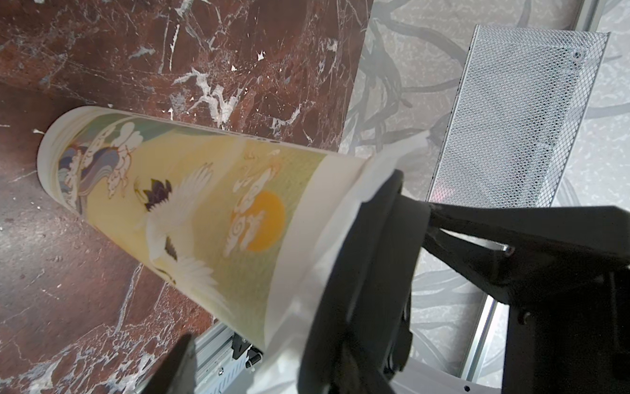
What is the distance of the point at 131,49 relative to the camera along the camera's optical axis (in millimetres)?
184

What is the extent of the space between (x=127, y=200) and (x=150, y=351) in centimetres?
23.2

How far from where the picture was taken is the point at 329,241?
0.303 ft

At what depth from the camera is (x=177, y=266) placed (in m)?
0.114

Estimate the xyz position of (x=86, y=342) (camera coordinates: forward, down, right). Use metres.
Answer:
(0.221, 0.100, -0.169)

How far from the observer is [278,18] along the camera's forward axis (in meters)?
0.338

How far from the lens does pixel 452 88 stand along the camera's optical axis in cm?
72.0

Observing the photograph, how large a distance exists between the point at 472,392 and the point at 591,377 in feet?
0.989

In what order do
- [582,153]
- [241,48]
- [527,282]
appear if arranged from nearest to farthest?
[527,282]
[241,48]
[582,153]

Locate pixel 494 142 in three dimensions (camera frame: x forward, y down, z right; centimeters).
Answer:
(63.7, -9.7, 32.1)

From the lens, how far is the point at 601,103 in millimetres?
651

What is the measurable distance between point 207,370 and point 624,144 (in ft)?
2.560

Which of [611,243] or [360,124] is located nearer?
[611,243]

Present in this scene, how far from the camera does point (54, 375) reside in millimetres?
202

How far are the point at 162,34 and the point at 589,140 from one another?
2.496 feet

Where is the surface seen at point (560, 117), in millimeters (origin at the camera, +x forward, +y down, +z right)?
(599, -130, 405)

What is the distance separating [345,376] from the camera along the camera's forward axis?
0.295 ft

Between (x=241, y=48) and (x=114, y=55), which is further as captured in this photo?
(x=241, y=48)

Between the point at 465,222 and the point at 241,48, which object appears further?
the point at 241,48

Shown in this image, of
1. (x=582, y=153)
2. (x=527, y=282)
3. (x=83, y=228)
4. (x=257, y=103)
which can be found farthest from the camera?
(x=582, y=153)

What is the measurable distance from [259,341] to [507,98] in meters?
0.660

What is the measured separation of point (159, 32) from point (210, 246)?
17.2 cm

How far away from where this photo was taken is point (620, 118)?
2.126 ft
